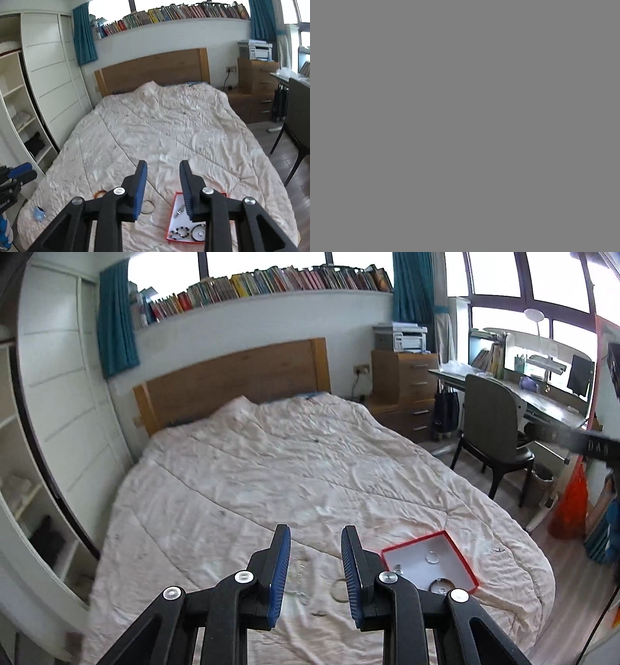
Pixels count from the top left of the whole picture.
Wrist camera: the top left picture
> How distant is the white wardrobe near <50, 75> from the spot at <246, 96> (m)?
2.36
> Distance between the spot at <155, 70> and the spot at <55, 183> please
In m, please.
1.67
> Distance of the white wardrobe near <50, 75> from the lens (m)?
1.23
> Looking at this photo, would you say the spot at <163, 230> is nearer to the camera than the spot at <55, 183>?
yes
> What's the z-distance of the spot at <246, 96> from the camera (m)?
1.45
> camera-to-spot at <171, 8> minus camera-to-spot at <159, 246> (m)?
0.99
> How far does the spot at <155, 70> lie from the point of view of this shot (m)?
1.76
